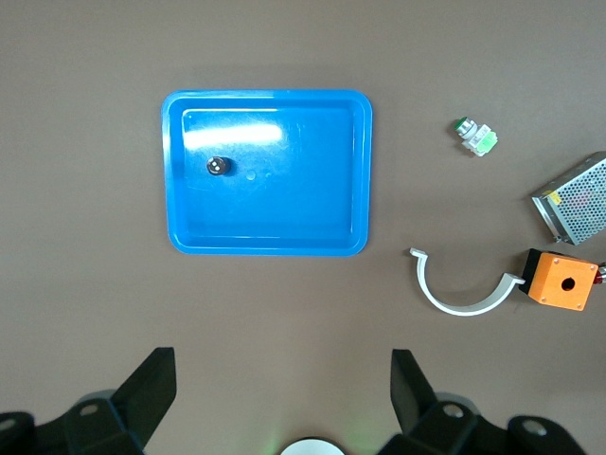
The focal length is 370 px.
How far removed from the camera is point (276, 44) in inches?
22.76

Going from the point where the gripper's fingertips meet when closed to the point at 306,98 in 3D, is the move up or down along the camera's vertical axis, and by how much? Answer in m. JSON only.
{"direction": "up", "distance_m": 0.270}

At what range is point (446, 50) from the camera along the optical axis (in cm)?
57.1

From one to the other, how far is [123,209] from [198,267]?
0.17 metres

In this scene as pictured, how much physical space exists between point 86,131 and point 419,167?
0.56 meters

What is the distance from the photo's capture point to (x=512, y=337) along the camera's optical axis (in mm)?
659

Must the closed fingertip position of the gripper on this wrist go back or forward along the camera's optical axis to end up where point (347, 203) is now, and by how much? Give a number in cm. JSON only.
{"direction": "forward", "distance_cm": 45.7}

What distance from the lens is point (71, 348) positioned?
2.269 ft

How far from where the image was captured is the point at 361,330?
665 millimetres

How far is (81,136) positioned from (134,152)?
0.307 ft

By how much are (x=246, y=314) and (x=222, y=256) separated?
0.378 ft

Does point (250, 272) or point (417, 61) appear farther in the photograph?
point (250, 272)

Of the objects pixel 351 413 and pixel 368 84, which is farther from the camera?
pixel 351 413

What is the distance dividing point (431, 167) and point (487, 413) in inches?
18.81

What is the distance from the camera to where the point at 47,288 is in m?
0.67

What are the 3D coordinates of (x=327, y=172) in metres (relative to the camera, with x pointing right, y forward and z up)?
(0.035, 0.613, 0.098)

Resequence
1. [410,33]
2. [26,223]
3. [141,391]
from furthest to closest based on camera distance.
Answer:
[26,223] > [410,33] > [141,391]

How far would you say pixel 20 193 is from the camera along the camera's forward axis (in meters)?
0.64

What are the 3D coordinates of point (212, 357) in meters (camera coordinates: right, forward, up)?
(-0.175, 0.685, -0.236)

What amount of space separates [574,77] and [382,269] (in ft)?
1.41

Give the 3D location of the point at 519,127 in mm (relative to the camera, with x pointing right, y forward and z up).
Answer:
(346, 590, 169)

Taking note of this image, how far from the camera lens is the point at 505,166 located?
0.60m

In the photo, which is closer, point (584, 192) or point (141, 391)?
point (141, 391)

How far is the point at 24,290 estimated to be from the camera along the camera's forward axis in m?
0.67

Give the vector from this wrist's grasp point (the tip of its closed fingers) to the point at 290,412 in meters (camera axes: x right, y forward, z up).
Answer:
(-0.020, 0.538, -0.286)

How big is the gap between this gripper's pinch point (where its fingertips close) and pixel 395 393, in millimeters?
50

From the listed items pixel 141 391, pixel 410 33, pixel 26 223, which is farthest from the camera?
pixel 26 223
